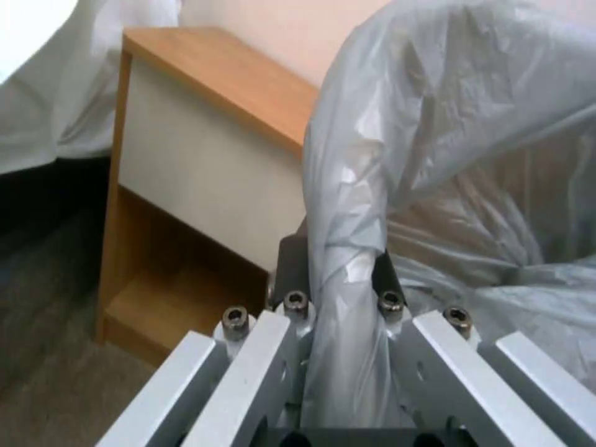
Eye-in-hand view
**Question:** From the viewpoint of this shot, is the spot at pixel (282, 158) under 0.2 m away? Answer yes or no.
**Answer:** No.

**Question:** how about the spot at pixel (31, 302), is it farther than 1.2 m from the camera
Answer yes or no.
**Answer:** No.

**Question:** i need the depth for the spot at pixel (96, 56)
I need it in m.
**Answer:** 0.408

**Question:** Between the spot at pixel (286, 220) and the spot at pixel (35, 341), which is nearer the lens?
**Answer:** spot at pixel (286, 220)

